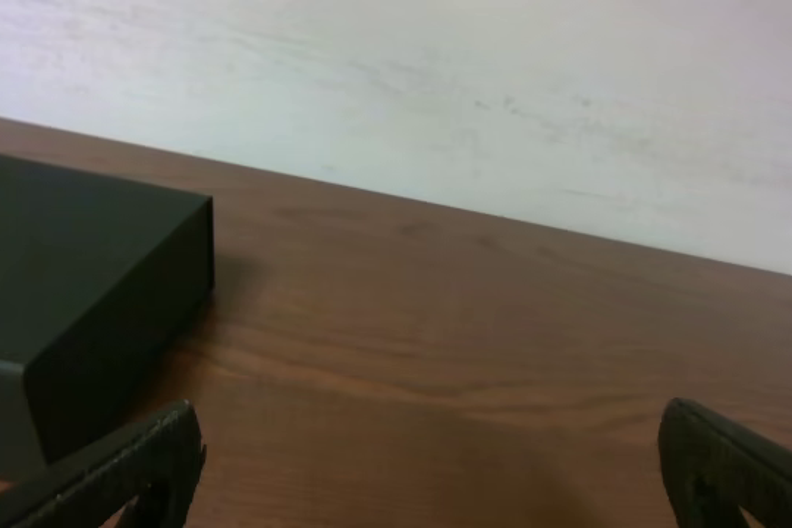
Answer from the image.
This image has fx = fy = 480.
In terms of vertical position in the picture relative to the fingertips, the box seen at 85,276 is further up.
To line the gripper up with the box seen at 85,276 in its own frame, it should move 17.1 centimeters left and 3.4 centimeters down.
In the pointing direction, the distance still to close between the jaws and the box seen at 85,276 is 14.1 centimeters.
